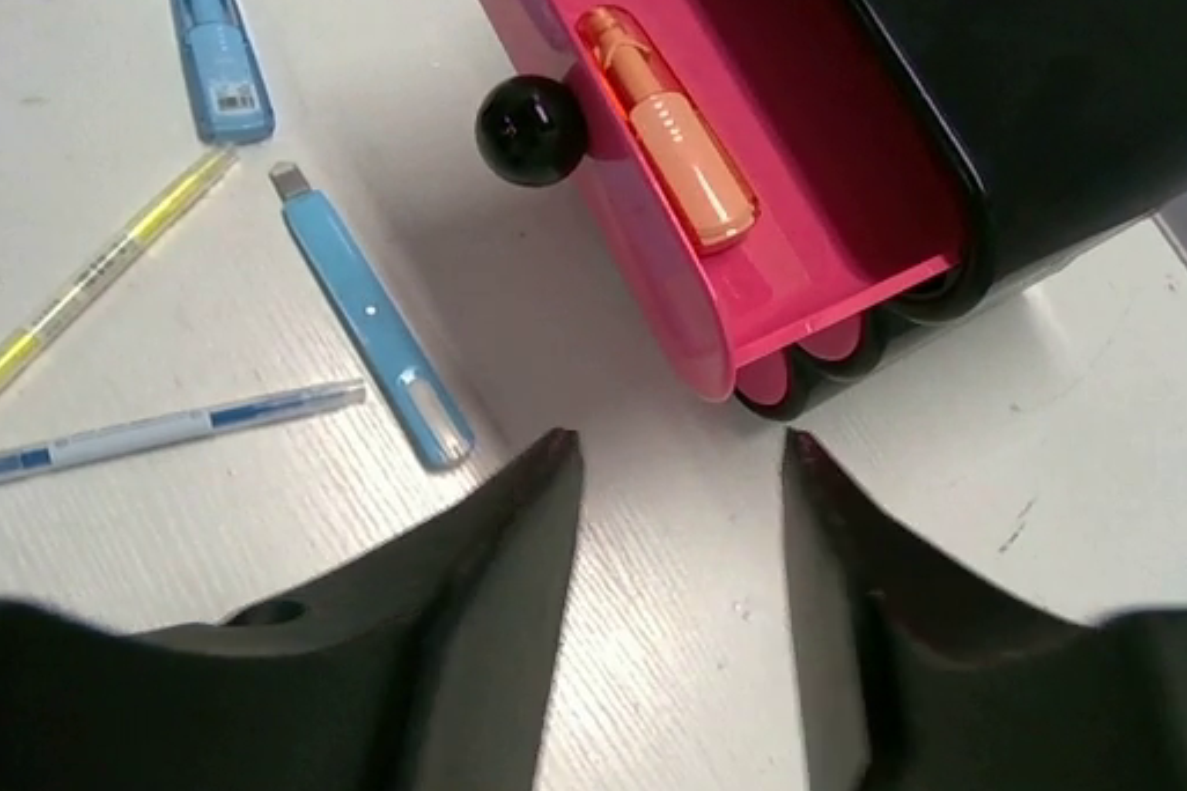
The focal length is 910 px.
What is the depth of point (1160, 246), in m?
0.55
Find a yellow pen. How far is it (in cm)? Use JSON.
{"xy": [31, 338], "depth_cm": 31.0}
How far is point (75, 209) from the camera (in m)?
0.33
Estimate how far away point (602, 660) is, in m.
0.35
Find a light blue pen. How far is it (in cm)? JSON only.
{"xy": [431, 419], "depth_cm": 34.2}
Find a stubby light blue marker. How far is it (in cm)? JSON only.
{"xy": [232, 107], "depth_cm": 35.3}
